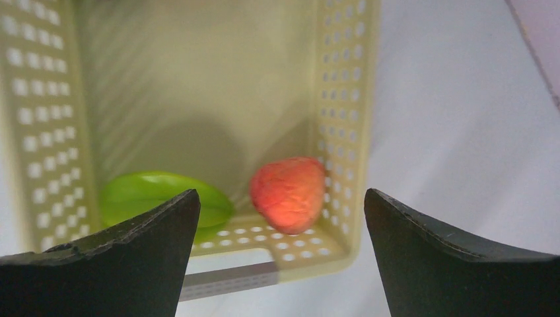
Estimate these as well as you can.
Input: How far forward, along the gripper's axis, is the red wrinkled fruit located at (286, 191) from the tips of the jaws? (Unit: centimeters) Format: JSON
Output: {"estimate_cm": 3.7}
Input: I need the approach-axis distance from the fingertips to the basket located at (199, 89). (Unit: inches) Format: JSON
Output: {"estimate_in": 4.4}
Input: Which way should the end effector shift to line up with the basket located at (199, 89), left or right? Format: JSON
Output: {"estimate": "left"}
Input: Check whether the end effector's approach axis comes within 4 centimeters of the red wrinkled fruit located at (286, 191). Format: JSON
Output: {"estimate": false}
